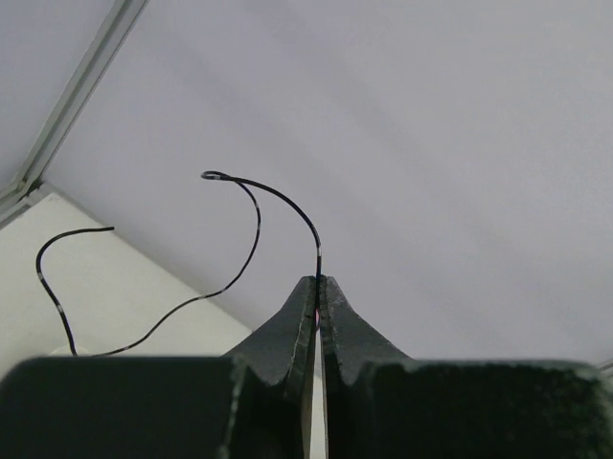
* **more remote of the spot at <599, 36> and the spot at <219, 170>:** The spot at <219, 170>
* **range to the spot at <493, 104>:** 24.0 in
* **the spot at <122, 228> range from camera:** 34.4 in
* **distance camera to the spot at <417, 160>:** 26.9 in
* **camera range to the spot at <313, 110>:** 26.1 in
